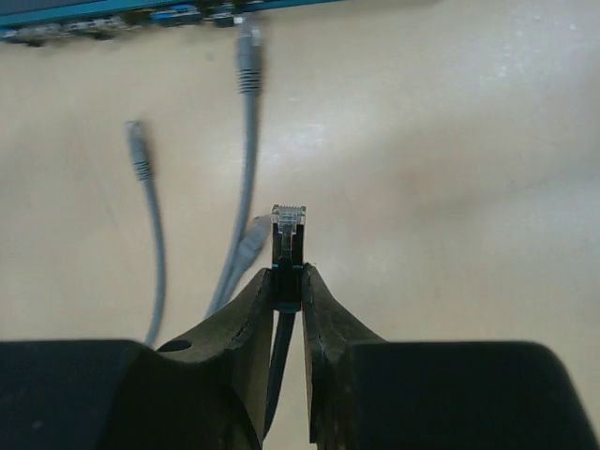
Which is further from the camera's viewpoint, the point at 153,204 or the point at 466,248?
the point at 153,204

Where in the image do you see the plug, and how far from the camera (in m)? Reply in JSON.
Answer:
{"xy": [290, 219], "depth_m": 0.139}

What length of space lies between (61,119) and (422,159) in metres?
0.297

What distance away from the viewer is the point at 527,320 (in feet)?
0.696

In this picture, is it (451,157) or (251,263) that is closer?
(451,157)

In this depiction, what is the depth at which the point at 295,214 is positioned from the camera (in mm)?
139

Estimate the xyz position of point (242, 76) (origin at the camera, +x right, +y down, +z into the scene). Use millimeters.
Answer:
(-39, -98, 240)

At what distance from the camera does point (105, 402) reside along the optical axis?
0.101 feet

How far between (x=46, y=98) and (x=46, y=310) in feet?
0.706

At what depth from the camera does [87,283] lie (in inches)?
13.76

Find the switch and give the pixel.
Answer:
[112,10]

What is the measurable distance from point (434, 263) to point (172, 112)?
0.691ft

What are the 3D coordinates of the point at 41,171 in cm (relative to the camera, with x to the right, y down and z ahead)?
(-23.9, -5.2, 33.7)

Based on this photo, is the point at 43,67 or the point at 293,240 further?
the point at 43,67

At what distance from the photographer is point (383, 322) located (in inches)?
9.69

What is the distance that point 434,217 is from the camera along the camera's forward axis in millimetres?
219

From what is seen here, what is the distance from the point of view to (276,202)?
25.6 cm

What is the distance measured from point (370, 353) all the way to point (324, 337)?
46 millimetres

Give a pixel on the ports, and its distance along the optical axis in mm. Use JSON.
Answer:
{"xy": [177, 15], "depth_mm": 210}

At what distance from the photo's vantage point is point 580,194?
0.189m
